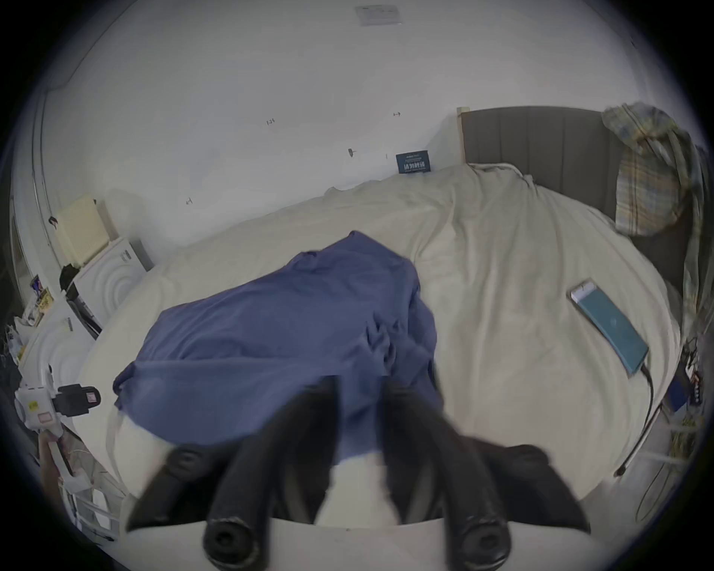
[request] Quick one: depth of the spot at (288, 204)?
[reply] 105.0 centimetres
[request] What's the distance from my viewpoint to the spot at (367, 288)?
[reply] 31.3 centimetres
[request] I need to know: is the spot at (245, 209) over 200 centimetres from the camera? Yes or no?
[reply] no
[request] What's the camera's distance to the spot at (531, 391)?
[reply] 14.7 centimetres
